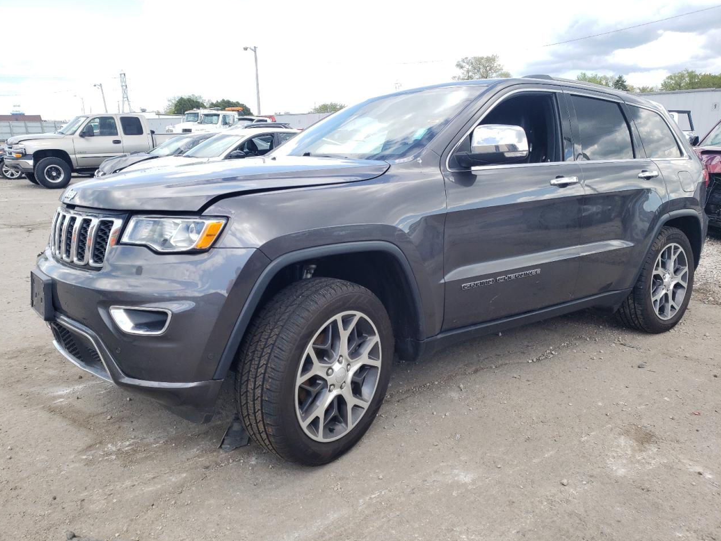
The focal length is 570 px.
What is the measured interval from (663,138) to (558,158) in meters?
1.37

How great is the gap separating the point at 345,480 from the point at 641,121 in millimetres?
3428

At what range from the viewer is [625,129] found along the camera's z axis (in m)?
4.06

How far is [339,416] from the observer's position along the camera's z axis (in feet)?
8.68

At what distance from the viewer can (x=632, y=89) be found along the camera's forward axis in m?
63.2

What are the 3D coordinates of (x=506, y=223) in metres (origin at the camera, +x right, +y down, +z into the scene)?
(0.80, -0.26, 3.12)

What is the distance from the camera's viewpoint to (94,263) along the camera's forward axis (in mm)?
2398

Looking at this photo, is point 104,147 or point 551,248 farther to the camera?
point 104,147

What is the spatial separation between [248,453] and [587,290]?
239cm

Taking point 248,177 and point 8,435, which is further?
point 8,435

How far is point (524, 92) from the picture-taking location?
3.39 metres

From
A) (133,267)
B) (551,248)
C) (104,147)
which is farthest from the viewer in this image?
(104,147)

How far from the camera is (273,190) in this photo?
2.41 metres

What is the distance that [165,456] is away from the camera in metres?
2.69

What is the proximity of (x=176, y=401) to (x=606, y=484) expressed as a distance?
1.88m

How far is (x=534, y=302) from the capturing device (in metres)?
3.40

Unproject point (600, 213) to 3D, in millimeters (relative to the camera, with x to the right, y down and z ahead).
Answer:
(1542, -364, 3650)

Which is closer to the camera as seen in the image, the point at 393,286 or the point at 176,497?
the point at 176,497

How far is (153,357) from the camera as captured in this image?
2.22m

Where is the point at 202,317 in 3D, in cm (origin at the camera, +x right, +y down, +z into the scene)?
(-61, 18, 217)

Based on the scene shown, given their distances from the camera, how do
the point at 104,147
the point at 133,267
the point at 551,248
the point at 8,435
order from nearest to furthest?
the point at 133,267 → the point at 8,435 → the point at 551,248 → the point at 104,147

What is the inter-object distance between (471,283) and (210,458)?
1565mm

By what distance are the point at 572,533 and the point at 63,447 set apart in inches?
92.1
